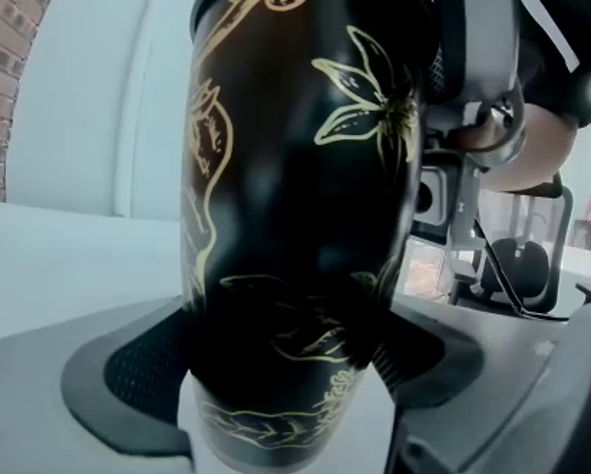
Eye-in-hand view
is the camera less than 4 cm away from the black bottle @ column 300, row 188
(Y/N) N
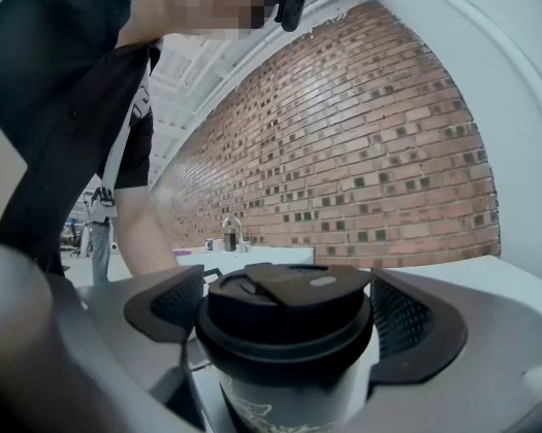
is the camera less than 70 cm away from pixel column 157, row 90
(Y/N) N
